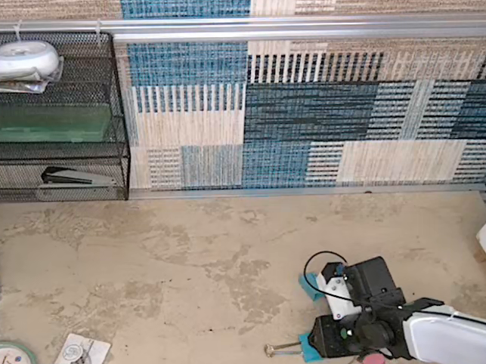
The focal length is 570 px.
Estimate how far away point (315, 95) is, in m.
1.096
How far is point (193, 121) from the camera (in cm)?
113.3
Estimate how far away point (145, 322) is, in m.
1.033
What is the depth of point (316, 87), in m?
1.081
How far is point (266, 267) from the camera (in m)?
1.106
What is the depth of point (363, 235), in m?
1.167
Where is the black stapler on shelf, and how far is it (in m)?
(52, 174), 1.128 m
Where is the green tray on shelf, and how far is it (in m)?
(31, 124), 0.985 m
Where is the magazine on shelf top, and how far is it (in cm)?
(31, 71), 80.8 cm
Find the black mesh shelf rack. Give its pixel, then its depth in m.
(38, 117), 1.086 m
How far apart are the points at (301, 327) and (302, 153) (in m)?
0.384
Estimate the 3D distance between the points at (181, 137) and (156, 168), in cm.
9.9
